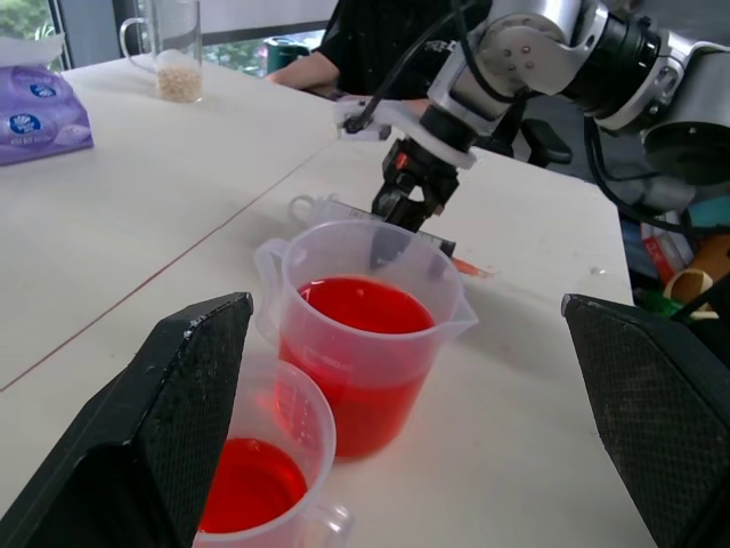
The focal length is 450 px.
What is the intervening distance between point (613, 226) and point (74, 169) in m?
0.594

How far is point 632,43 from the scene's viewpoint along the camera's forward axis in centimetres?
26.7

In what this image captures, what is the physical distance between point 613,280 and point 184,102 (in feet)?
1.885

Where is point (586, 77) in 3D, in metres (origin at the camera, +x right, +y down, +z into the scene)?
(0.137, -0.124, 0.275)

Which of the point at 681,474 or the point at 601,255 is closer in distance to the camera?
the point at 681,474

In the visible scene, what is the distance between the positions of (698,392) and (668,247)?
1531 mm

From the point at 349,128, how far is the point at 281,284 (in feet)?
0.524

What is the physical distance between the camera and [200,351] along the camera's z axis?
0.238ft

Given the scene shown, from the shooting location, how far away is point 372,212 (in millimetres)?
358

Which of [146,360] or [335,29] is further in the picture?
[335,29]

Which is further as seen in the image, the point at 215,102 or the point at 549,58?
the point at 215,102

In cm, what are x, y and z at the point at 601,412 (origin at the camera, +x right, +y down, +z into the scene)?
(4.5, 2.6, 8.5)

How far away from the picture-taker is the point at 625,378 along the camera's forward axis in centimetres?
7.6

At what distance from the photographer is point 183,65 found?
0.582 metres

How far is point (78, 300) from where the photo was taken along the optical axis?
0.296 meters

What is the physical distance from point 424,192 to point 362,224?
0.312 ft

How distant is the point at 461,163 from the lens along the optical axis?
12.90 inches

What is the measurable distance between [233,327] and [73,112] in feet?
1.516

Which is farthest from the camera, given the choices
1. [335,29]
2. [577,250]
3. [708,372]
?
[335,29]

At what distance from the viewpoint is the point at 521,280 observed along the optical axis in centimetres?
40.9

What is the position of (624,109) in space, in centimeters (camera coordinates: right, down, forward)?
(16.5, -10.8, 28.3)

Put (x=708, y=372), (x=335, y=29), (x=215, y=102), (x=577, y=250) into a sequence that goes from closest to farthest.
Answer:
(x=708, y=372) → (x=577, y=250) → (x=215, y=102) → (x=335, y=29)

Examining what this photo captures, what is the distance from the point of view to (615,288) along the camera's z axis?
0.437 meters
